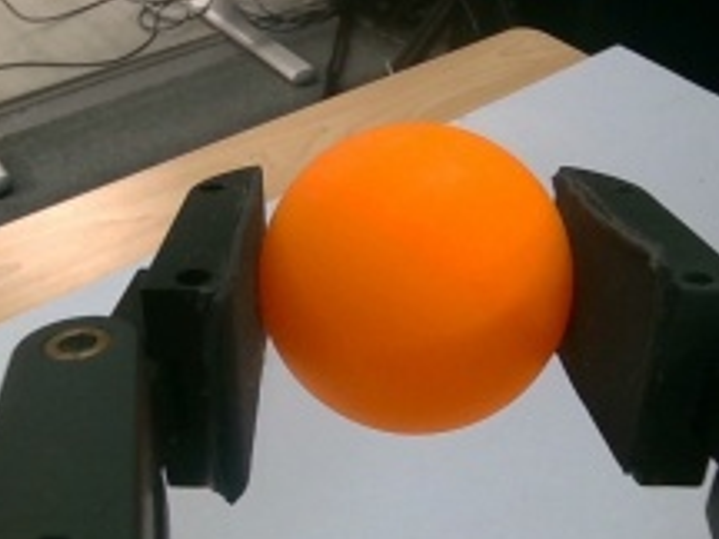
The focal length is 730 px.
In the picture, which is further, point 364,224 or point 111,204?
point 111,204

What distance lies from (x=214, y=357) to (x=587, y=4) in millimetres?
1619

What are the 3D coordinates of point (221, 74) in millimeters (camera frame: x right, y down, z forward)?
(-367, -517, 1937)

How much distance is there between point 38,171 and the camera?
1588mm

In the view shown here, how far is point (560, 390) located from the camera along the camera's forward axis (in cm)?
35.9

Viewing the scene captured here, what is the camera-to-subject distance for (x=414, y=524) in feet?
0.99

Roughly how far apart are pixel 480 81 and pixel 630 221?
55.4 cm

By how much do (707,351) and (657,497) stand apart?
10.69 inches

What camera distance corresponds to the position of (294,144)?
0.54m

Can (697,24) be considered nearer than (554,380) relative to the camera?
No

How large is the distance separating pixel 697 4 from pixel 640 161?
101.8 cm

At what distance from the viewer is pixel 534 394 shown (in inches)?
14.01

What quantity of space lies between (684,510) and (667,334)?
277 millimetres

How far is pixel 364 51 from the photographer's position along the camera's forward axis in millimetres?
2057

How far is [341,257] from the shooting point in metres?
0.10

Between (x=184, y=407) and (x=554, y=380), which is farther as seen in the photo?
(x=554, y=380)

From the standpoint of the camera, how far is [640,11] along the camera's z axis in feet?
4.72

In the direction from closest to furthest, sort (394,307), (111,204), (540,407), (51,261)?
(394,307) < (540,407) < (51,261) < (111,204)

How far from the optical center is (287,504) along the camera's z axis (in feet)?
1.01

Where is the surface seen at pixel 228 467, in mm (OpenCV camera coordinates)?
(-16, 24, 87)

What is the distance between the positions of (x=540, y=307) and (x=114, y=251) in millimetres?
392

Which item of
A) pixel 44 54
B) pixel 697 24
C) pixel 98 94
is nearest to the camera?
pixel 697 24

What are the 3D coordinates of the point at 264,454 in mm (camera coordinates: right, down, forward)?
(-43, 83, 324)
